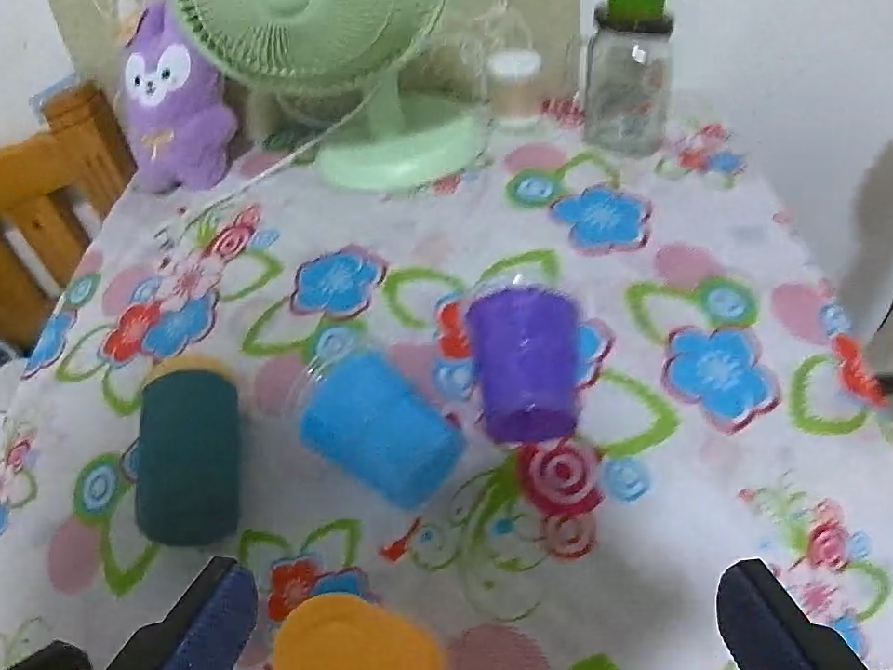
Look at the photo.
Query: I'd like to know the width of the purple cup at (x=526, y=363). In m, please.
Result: About 0.062 meters.
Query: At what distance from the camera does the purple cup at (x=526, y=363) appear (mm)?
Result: About 306 millimeters.
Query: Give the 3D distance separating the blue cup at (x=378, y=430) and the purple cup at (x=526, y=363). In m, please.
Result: About 0.086 meters.
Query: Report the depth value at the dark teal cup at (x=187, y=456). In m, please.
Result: About 0.293 meters.
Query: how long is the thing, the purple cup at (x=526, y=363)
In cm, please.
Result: About 9.0 centimeters.
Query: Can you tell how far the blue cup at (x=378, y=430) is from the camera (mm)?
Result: About 288 millimeters.
